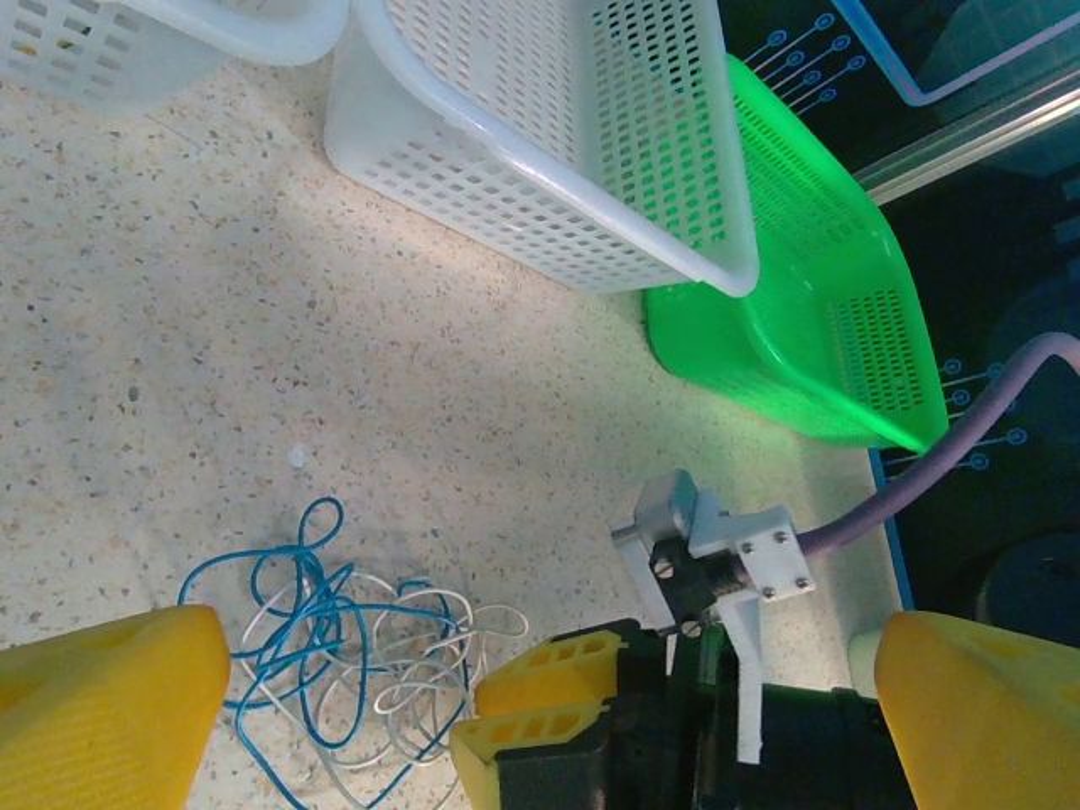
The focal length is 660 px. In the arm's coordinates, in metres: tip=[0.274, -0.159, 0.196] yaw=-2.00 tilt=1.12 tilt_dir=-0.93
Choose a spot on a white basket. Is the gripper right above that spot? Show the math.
White basket: pixel (549, 127)
Spot straight below the gripper: (151, 674)
Offset right in the picture ≈ 0.163 m
Offset up in the picture ≈ 0.358 m
Picture right, in the arm's axes = (cos(yaw), sin(yaw)) = (cos(-2.00), sin(-2.00)) = (-0.416, -0.909)
Picture up, in the arm's axes = (-sin(yaw), cos(yaw)) = (0.909, -0.416)
Move = offset right × picture right + offset up × picture up = 0.163 × (-0.416, -0.909) + 0.358 × (0.909, -0.416) = (0.258, -0.297) m
Goal = tip + move = (0.274, -0.159) + (0.258, -0.297) = (0.532, -0.456) m
Length of the move = √(0.258² + (-0.297)²) = 0.393 m
Lined up (within 0.02 m)? 0.393 ≥ 0.02, so no
